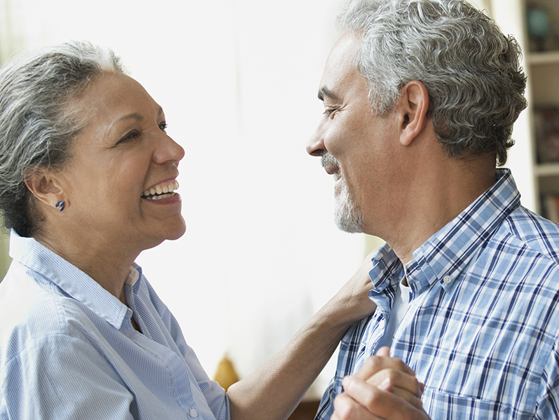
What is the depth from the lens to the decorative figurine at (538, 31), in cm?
324.4
